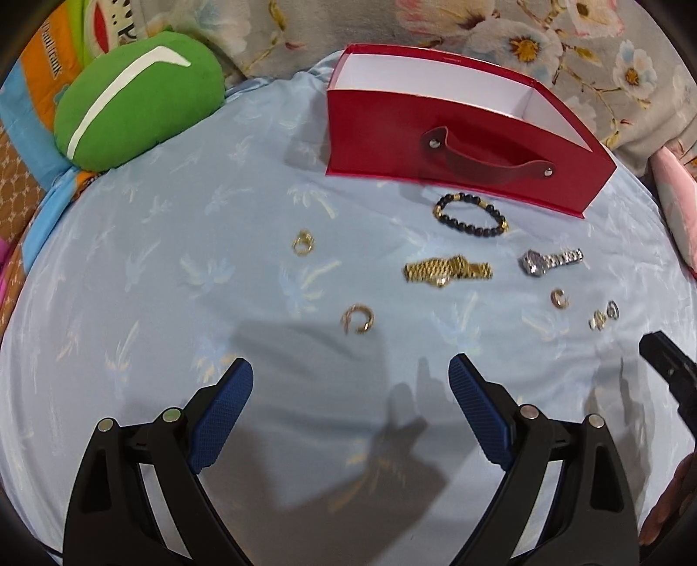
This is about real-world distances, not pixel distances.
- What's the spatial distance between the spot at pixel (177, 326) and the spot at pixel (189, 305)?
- Approximately 0.018 m.
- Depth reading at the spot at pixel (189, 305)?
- Approximately 0.165 m.
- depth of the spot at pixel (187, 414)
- Approximately 0.067 m.
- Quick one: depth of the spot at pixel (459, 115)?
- Approximately 0.178 m.
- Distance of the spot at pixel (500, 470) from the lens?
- Approximately 0.108 m.
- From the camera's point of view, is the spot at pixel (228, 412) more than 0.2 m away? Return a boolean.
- False
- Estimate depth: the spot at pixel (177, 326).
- Approximately 0.155 m.
